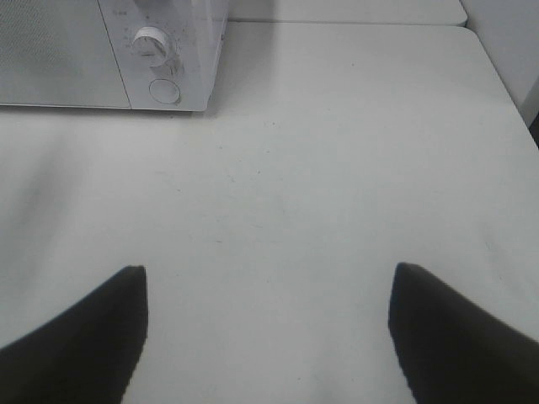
Query: Going by the picture, should the dial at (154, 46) be shifted right or left to make it less off-centre?
Result: Right.
Query: If the microwave at (94, 54) were shoved to the left across the picture, would it head toward the middle or the edge?
Result: The edge.
